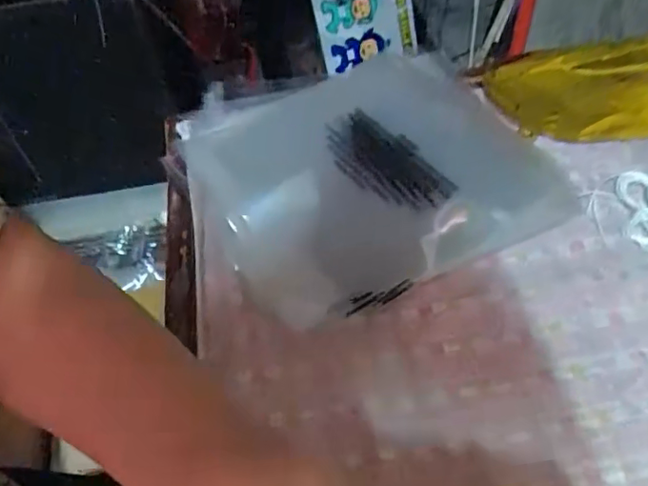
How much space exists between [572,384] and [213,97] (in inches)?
14.23

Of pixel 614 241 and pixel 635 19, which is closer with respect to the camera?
pixel 614 241

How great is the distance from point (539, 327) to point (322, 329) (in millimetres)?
135

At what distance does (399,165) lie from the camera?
0.425m

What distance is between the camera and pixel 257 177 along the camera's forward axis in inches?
17.38

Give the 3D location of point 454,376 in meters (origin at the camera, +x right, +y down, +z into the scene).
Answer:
(0.076, 0.078, 0.329)

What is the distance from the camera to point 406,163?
16.69 inches

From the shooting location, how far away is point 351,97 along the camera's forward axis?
474 millimetres

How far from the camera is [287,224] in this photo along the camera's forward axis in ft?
1.336

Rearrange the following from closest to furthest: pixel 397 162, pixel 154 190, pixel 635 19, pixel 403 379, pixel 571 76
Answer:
pixel 403 379 < pixel 397 162 < pixel 571 76 < pixel 635 19 < pixel 154 190

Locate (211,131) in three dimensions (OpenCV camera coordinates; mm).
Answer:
(-94, -93, 468)

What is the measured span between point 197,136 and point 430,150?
18.9 centimetres

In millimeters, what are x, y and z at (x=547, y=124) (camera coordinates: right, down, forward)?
(183, -97, 462)

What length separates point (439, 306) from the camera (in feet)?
1.180

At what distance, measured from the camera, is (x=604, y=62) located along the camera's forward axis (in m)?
0.506

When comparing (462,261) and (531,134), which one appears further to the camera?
(531,134)

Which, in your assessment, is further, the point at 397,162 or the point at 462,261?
the point at 397,162

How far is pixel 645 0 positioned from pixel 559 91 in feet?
0.558

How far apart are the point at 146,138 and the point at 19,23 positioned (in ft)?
0.767

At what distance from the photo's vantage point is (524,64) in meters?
0.517

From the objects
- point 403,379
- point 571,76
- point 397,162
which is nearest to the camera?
point 403,379

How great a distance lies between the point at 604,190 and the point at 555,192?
0.122 feet

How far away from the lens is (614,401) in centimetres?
32.1
